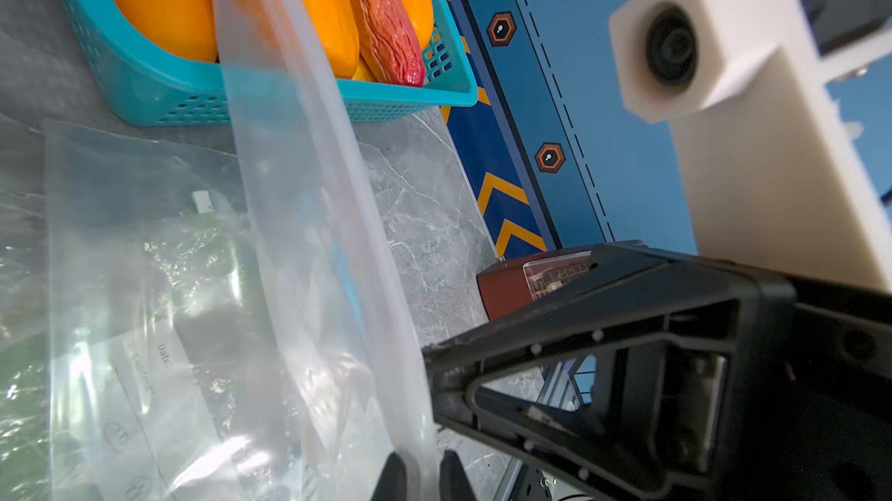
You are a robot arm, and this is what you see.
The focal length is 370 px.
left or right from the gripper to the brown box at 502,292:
right
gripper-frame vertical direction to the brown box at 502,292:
down
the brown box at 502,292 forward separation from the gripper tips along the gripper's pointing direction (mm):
361
